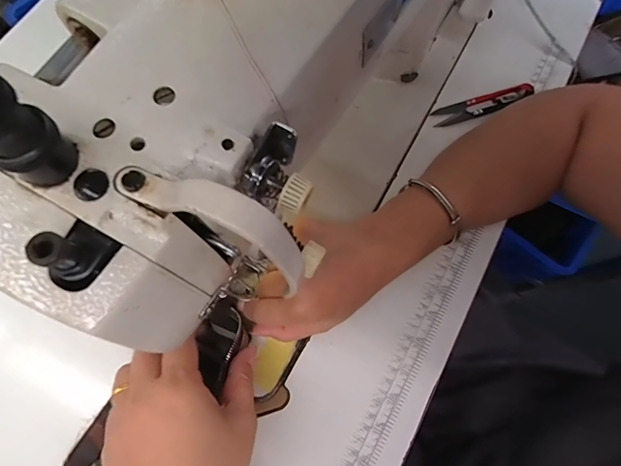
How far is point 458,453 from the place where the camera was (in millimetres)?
428

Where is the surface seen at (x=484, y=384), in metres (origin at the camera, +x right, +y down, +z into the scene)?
(0.201, 0.175, 0.453)

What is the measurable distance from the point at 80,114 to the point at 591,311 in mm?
1123

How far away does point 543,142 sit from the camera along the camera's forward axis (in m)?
0.325

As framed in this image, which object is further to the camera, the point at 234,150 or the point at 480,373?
the point at 480,373

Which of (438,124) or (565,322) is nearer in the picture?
(438,124)

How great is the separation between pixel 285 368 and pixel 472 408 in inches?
10.04

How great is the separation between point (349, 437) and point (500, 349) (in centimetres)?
25.4

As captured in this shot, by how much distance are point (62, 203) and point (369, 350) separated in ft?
0.867

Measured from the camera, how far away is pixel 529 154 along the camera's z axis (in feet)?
1.078

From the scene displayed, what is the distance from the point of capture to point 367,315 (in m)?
0.335

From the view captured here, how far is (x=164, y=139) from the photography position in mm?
136

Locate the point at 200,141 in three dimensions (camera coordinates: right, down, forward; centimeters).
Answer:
(-3.8, -3.2, 13.7)

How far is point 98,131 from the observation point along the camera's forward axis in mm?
135

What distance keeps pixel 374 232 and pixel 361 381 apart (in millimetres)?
124

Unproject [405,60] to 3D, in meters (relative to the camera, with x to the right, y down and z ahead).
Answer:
(0.092, -0.166, 0.379)

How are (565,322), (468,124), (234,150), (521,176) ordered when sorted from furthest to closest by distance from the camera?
(565,322) → (468,124) → (521,176) → (234,150)

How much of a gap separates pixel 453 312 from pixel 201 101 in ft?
0.946

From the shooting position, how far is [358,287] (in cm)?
28.5

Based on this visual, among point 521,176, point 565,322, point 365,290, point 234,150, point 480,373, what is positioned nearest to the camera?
point 234,150

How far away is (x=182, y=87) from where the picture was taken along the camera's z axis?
140mm

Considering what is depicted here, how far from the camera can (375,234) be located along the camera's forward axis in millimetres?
302
